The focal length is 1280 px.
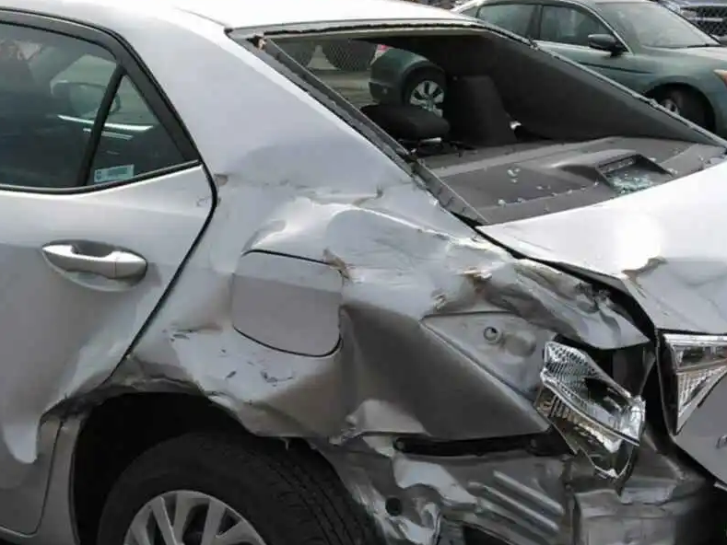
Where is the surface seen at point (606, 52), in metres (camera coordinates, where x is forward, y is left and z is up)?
(12.74, -2.29, 2.09)

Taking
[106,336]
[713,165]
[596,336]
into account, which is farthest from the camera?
[713,165]

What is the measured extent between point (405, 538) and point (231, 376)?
19.7 inches

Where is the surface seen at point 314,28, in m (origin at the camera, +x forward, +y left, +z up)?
(3.37, 0.13, 0.63)

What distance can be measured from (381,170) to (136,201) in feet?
1.97

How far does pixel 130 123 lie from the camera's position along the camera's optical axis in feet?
10.1

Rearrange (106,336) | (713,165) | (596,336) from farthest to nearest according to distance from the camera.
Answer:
1. (713,165)
2. (106,336)
3. (596,336)

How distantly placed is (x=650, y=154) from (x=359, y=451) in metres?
1.41

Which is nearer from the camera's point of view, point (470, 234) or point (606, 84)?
point (470, 234)

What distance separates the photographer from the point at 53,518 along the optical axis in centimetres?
316

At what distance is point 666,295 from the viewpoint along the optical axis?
2.56 metres

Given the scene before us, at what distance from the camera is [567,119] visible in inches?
159

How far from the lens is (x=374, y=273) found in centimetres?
261

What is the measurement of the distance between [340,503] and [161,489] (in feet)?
1.45

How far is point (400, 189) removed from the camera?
2.77 m

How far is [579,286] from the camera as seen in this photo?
2517mm

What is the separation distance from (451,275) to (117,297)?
2.69 feet

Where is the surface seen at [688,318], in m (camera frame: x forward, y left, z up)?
(2.55, -0.62, -0.09)

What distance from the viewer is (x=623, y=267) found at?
257 centimetres

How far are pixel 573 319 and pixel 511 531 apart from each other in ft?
1.46

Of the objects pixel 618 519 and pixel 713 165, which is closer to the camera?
pixel 618 519

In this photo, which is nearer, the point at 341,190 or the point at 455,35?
the point at 341,190

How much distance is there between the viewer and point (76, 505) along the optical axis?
3.13 meters
